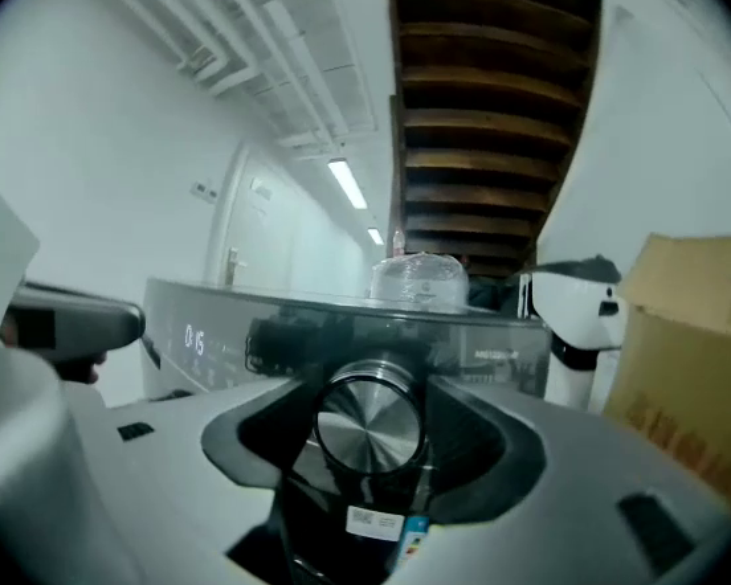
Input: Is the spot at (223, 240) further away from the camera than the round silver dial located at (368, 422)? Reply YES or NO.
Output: YES
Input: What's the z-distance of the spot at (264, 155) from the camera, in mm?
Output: 1605 mm
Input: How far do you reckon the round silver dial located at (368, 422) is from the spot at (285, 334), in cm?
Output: 7 cm
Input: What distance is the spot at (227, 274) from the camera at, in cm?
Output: 146 cm
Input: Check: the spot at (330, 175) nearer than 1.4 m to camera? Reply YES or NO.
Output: NO
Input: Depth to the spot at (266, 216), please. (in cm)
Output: 182 cm
